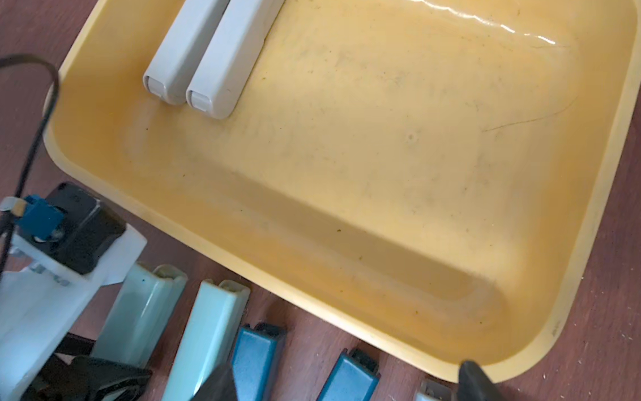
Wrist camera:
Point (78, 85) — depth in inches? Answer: 11.3 in
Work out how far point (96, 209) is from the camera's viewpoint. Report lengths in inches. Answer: 7.9 in
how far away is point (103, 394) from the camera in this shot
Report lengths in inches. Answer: 9.2 in
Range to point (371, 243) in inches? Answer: 10.8 in
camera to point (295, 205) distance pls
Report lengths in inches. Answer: 11.5 in
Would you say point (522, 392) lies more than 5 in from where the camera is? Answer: yes
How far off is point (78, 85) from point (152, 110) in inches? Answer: 2.2 in
